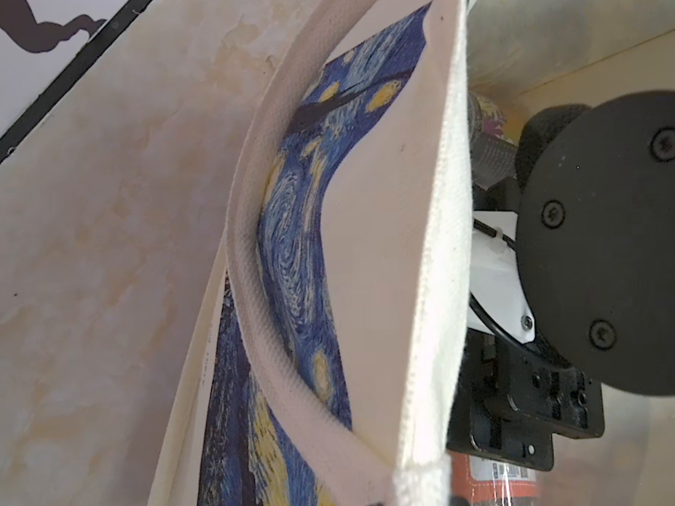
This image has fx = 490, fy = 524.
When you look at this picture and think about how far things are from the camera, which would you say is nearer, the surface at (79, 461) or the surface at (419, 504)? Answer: surface at (419, 504)
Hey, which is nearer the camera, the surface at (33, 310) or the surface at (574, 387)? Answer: surface at (574, 387)
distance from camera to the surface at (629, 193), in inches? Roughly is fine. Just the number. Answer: 4
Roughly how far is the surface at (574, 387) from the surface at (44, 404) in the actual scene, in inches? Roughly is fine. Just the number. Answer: 16
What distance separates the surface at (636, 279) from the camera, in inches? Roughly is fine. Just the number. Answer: 4
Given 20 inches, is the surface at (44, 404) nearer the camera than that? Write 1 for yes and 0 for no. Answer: 1
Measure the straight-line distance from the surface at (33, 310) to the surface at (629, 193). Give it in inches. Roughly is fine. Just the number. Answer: 18
